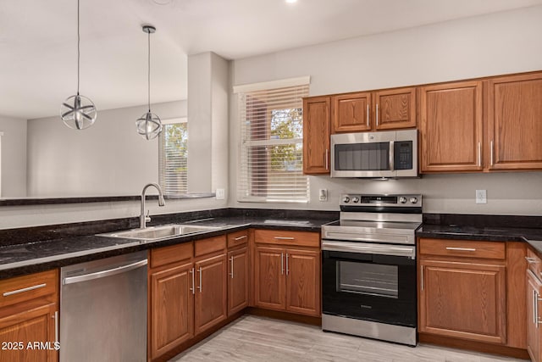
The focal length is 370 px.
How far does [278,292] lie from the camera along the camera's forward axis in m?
3.38

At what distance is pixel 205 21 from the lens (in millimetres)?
3316

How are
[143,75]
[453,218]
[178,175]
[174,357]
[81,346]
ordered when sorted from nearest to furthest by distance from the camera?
[81,346]
[174,357]
[453,218]
[143,75]
[178,175]

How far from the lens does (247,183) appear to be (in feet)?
14.0

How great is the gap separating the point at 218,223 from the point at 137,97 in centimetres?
380

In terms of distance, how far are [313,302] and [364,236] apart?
760 mm

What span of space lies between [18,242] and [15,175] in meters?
7.34

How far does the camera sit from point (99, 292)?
2057 millimetres

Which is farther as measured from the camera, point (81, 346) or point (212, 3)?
point (212, 3)

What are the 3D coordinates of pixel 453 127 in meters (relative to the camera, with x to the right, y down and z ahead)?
(1.49, -0.44, 3.01)

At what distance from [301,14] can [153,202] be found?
2.09m

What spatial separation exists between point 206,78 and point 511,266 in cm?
333

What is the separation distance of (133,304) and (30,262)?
72 centimetres

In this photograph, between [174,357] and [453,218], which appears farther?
[453,218]

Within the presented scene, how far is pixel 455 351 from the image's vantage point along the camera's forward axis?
2.80 metres

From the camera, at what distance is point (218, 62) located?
4207 millimetres

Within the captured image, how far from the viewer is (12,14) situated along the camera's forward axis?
3230mm

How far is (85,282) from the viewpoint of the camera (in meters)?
1.97

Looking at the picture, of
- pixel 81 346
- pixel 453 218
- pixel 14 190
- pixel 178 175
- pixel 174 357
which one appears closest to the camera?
pixel 81 346

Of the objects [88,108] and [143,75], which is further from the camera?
[143,75]

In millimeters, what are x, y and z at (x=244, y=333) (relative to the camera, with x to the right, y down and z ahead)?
(-228, 1300, 3148)

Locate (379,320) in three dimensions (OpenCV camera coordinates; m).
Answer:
(0.87, 1.11, 2.94)

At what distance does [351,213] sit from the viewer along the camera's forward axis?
11.7 feet
